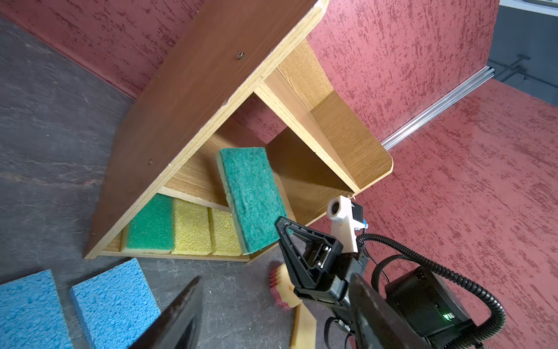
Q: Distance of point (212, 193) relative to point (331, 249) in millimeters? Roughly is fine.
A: around 172 millimetres
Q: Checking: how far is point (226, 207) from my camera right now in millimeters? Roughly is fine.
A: around 283 millimetres
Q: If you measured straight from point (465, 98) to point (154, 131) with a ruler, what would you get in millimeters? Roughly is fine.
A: around 1106 millimetres
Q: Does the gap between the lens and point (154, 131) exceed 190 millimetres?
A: yes
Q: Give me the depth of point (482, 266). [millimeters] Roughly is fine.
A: around 603 millimetres
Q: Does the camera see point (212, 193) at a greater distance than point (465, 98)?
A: no
